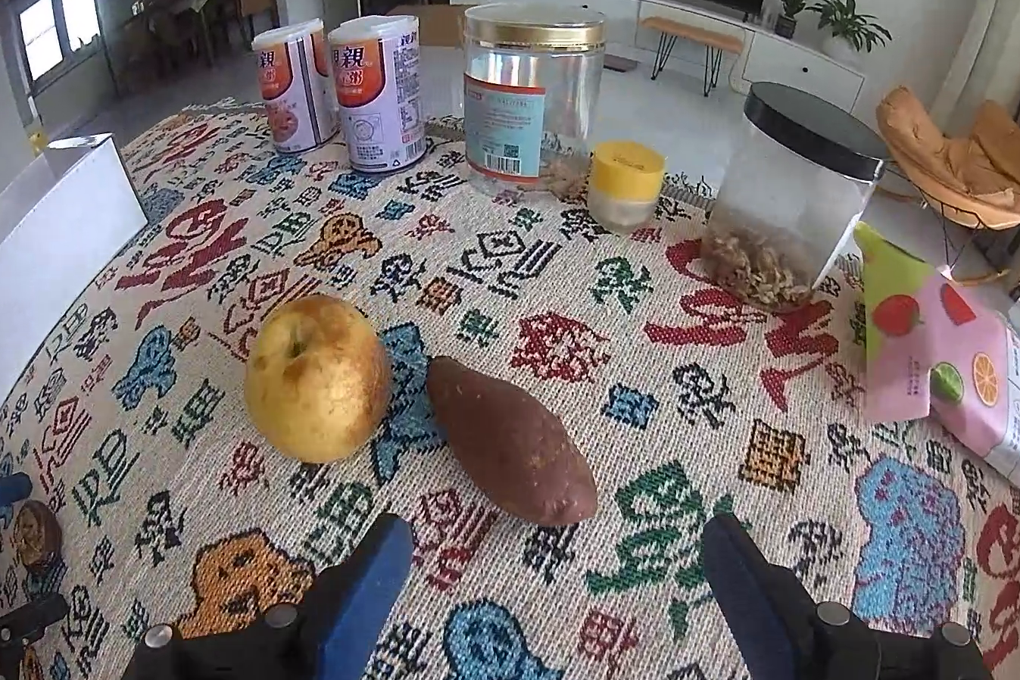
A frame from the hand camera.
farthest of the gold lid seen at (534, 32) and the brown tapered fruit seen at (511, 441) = The gold lid.
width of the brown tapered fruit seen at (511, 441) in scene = 3.9 cm.
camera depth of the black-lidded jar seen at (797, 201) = 20.5 cm.
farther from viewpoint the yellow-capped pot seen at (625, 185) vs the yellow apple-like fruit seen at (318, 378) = The yellow-capped pot.
